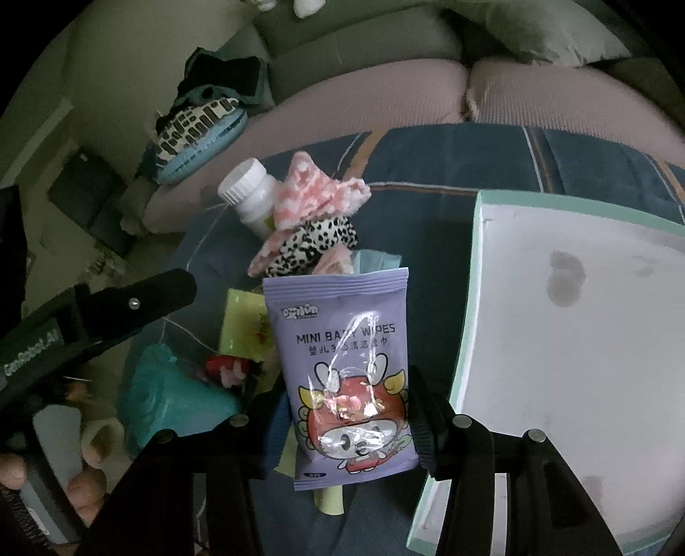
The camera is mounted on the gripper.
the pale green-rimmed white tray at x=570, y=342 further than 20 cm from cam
nope
